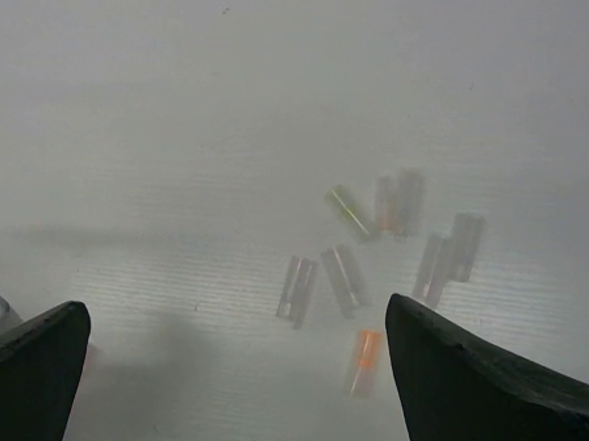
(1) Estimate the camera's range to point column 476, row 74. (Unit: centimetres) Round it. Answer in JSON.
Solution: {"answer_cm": 34}
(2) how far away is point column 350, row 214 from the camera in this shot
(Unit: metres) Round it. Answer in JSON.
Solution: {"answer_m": 0.33}
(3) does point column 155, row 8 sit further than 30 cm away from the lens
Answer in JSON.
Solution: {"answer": true}
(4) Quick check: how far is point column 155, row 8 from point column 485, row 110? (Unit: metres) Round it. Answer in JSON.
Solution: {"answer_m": 0.25}
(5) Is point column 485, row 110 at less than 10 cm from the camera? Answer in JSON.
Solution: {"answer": false}
